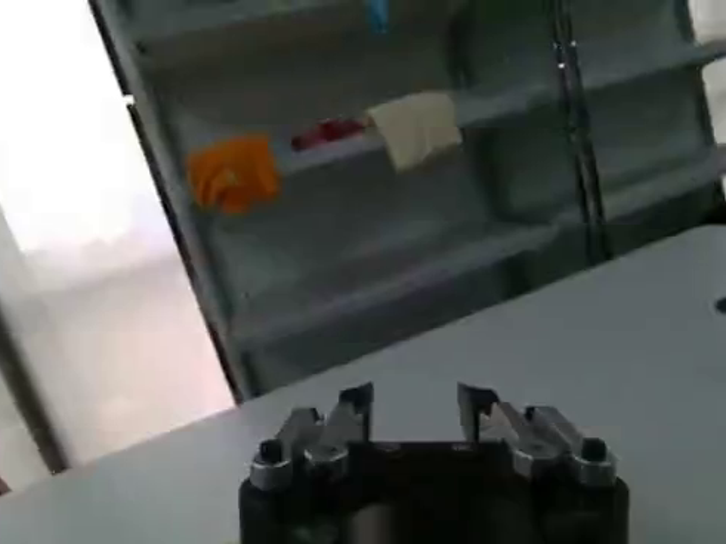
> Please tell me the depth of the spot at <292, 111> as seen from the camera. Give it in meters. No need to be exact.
1.49 m
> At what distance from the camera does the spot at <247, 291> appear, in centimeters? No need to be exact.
149 cm
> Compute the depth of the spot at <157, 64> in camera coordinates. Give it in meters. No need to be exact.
1.27 m
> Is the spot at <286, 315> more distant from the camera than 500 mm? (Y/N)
Y
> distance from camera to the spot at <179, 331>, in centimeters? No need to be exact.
168 cm
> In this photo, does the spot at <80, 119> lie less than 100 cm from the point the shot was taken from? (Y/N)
N
